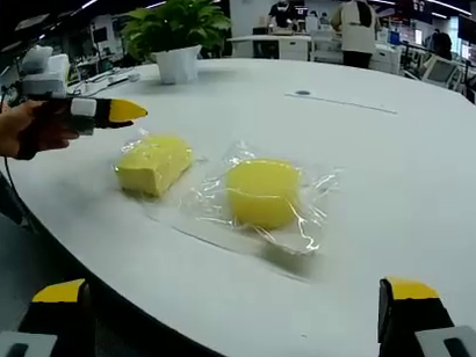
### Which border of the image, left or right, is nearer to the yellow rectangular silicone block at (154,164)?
left

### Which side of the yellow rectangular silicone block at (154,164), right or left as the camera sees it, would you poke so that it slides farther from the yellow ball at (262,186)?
right

